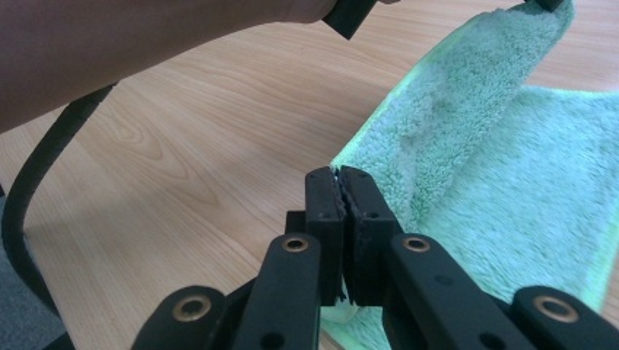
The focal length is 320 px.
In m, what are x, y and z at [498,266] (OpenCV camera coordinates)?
(0.093, 0.045, 0.155)

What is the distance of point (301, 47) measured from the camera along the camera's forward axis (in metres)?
0.374

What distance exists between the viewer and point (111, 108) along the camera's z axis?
0.324 meters

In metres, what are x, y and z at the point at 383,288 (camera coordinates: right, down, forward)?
(0.018, 0.028, 0.078)

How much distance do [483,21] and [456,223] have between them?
0.402 feet

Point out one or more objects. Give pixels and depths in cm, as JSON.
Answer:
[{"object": "towel", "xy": [511, 181], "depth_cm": 19.0}]

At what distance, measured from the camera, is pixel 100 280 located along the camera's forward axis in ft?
0.579

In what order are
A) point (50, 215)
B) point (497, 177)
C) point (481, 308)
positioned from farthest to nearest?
point (50, 215), point (497, 177), point (481, 308)

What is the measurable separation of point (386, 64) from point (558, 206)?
20.2 centimetres

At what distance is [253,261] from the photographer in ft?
0.570

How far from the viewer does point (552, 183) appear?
0.186 m

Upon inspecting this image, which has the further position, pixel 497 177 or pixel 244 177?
pixel 244 177

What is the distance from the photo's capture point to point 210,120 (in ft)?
0.929

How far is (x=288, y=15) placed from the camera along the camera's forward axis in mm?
163

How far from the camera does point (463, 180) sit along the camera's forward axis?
194 mm

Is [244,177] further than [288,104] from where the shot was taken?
No

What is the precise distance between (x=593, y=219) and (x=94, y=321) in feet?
0.868
